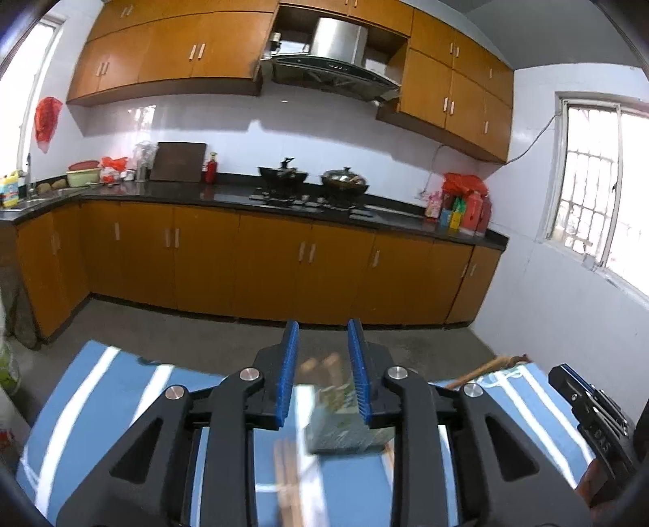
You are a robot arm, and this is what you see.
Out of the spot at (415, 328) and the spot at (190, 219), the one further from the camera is the spot at (415, 328).
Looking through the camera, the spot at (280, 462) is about 0.27 m away.
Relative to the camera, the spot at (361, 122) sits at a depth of 1.66 m.
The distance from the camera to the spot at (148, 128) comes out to 1.36 m.
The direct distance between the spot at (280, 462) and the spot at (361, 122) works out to 1.96 m.
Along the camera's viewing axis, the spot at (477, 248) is 1.58 m out.
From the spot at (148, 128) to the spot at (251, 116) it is 0.85 m.
